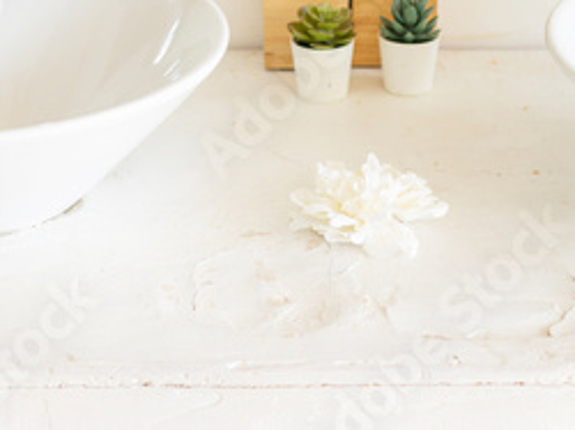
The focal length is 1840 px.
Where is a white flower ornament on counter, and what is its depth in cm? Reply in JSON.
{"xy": [369, 208], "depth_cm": 156.6}
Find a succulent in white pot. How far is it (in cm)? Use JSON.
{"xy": [410, 44], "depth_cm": 180.2}
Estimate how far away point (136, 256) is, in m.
1.546
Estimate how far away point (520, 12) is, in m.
1.957
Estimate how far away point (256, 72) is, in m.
1.889
